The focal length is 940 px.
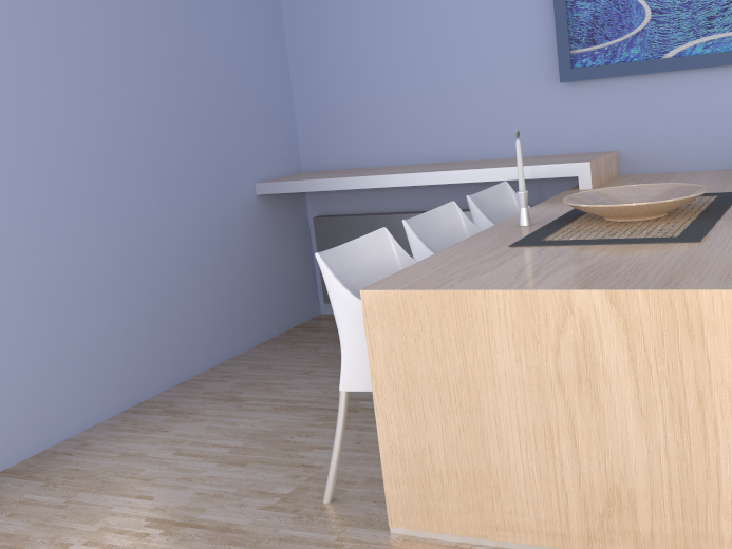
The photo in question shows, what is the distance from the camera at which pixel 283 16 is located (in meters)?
5.22

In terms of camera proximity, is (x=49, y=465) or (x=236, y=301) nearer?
(x=49, y=465)

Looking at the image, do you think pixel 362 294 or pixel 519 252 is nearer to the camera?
pixel 362 294

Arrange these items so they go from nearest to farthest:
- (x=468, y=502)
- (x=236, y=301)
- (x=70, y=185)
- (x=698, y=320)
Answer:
(x=698, y=320) → (x=468, y=502) → (x=70, y=185) → (x=236, y=301)

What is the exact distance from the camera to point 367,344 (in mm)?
2606

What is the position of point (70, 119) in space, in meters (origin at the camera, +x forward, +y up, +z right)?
(3.92, 0.64, -1.21)

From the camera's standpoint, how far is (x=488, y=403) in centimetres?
246

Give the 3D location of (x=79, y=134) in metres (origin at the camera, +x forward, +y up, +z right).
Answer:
(3.97, 0.58, -1.19)

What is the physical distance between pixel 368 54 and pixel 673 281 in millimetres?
3117

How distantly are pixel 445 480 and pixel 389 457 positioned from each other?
0.58 feet

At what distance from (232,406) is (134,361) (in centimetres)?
53

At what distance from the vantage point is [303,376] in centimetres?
435

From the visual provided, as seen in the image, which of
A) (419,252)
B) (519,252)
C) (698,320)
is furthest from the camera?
(419,252)

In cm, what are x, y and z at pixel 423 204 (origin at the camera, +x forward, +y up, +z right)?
(505, 38, 31)

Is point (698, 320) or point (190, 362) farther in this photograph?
point (190, 362)

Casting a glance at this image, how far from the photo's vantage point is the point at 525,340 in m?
2.37

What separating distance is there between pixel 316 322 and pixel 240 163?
1.03m

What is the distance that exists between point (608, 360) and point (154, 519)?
157 centimetres

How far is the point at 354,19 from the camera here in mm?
5004

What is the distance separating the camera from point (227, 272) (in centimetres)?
480

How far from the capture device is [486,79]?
471 cm

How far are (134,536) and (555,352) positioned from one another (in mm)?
1445

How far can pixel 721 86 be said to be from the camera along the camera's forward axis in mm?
4159
